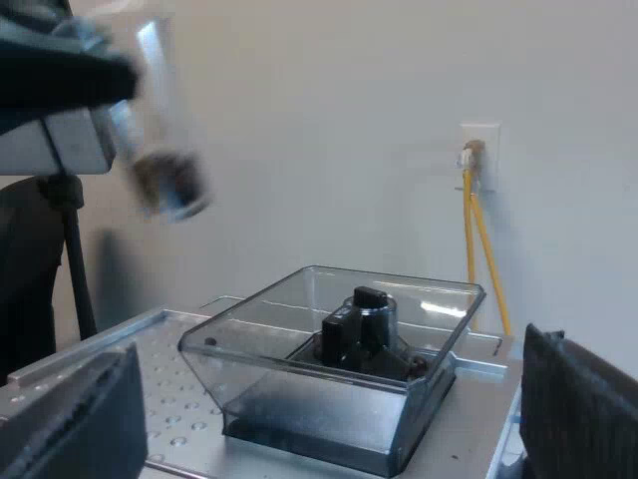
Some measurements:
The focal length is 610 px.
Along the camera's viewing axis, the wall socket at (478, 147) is 116 centimeters out.
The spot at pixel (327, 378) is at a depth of 47 centimeters.
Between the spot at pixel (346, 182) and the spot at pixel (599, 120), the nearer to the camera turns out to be the spot at pixel (599, 120).
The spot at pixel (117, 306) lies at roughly 171 centimeters from the camera.
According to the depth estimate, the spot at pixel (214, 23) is 135 centimeters from the camera.
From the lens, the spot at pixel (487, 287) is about 121 centimeters away.
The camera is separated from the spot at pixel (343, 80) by 125 centimeters.
